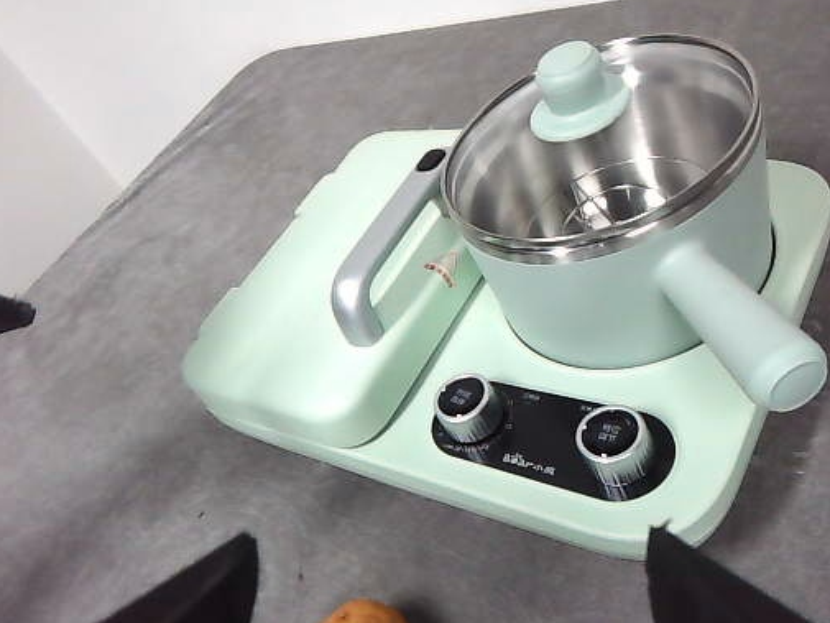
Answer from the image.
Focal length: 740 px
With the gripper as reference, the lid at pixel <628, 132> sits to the right.
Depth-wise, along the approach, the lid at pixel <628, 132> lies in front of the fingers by twenty-eight centimetres.
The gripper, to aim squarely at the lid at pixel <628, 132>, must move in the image up.
